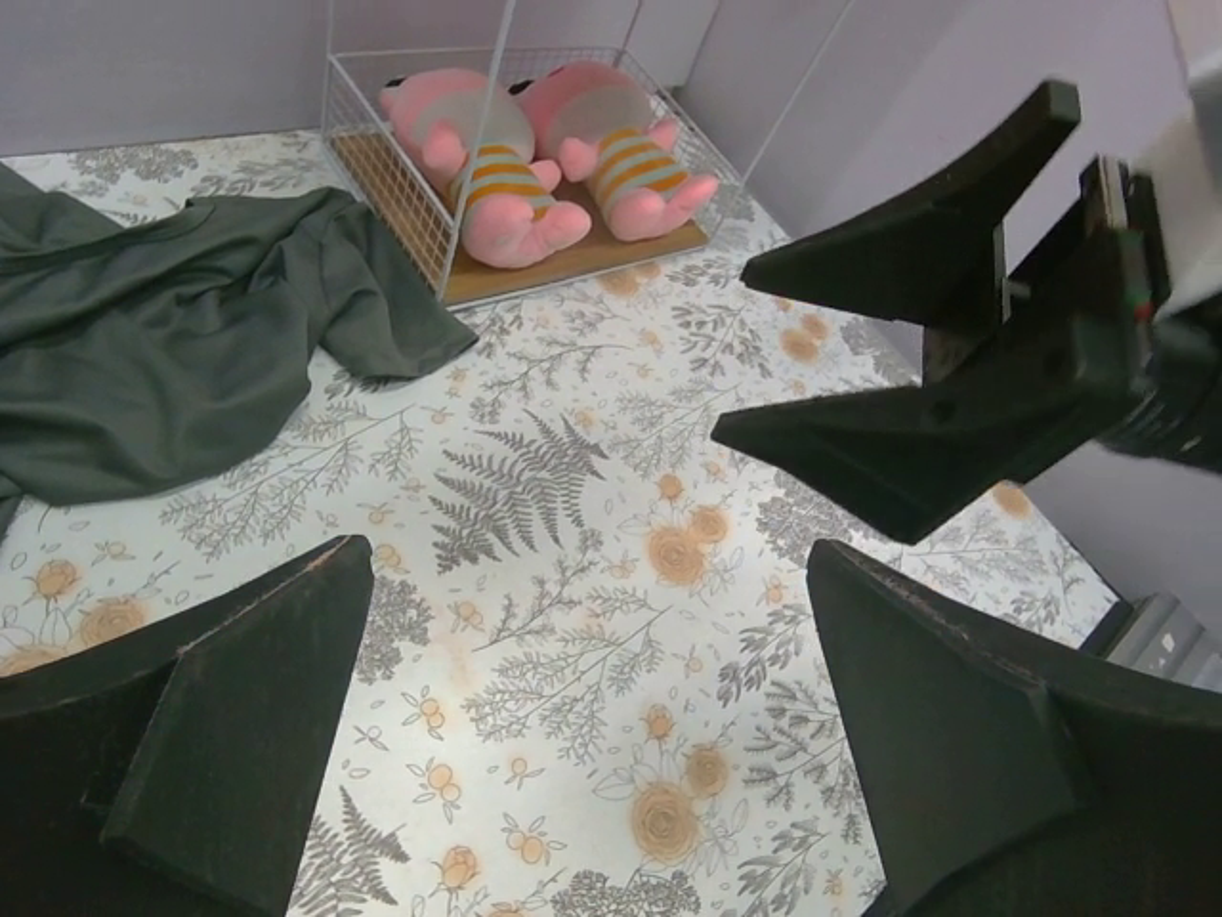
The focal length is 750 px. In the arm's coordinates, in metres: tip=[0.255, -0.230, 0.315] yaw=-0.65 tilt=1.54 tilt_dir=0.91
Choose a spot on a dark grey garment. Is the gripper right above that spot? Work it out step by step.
Dark grey garment: at (172, 335)
Where the gripper would land: (380, 842)
Gap right in the image ~ -0.181 m
Gap up in the image ~ 0.266 m
Image right, in the arm's axes = (cos(yaw), sin(yaw)) = (cos(-0.65), sin(-0.65)) = (0.796, -0.605)
Image up, in the arm's axes = (-sin(yaw), cos(yaw)) = (0.605, 0.796)
Move = gap right * image right + gap up * image up = -0.181 * (0.796, -0.605) + 0.266 * (0.605, 0.796) = (0.017, 0.321) m
Goal = tip + move = (0.255, -0.230) + (0.017, 0.321) = (0.272, 0.091) m
Distance to move = sqrt(0.017**2 + 0.321**2) = 0.321 m
Lined up (within 0.02 m)? 0.321 >= 0.02, so no
